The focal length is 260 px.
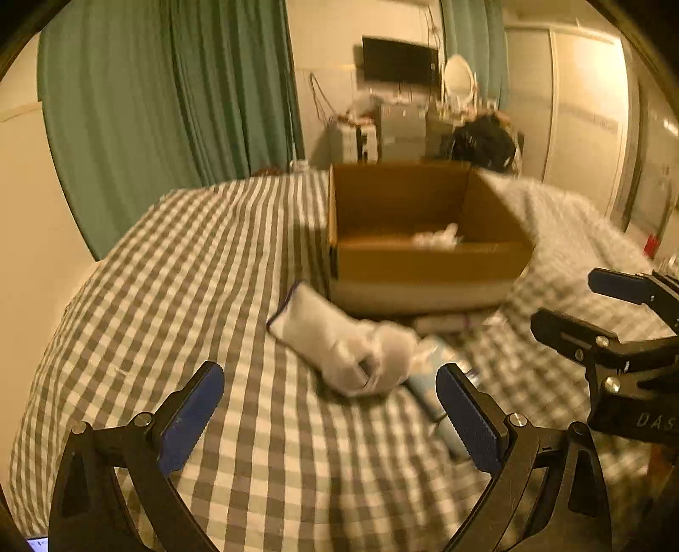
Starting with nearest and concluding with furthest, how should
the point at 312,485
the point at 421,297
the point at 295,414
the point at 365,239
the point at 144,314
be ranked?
the point at 312,485 < the point at 295,414 < the point at 144,314 < the point at 421,297 < the point at 365,239

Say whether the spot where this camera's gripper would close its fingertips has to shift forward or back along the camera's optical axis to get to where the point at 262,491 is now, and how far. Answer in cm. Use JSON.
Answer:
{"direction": "back", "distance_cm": 2.9}

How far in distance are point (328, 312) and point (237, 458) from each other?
0.13m

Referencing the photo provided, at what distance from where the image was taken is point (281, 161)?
2044 mm

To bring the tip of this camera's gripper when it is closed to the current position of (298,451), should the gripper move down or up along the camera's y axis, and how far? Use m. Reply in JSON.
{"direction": "down", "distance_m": 0.060}

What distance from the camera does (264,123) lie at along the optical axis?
1820mm

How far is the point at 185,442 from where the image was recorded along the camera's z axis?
66mm

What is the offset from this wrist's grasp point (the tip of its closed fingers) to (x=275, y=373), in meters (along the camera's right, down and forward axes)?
(-0.039, 0.026, 0.050)

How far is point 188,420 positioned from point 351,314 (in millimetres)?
212

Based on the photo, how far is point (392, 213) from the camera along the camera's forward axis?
1.237 feet

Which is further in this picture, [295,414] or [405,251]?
[405,251]

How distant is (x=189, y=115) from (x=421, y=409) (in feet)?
7.32

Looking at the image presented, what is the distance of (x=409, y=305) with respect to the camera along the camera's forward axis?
0.25 m

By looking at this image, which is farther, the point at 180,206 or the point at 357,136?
the point at 357,136

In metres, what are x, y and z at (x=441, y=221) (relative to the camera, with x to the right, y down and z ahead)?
(0.181, -0.110, 0.386)

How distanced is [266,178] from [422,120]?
1.74 meters

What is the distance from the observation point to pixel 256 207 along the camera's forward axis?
39.8 cm

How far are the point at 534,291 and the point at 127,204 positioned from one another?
1.27 metres

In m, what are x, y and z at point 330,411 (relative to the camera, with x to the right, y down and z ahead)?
(0.001, 0.089, 0.176)

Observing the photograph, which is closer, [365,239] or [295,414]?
[295,414]

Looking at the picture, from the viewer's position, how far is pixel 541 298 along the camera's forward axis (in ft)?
0.74

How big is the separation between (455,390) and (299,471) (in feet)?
0.32

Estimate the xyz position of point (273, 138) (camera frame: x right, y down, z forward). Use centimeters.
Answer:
(-47.2, -128.3, 190.7)

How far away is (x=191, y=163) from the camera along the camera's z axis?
5.561 feet

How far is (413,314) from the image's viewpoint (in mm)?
269

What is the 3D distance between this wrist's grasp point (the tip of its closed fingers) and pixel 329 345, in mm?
58

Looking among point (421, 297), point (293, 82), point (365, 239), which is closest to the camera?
point (421, 297)
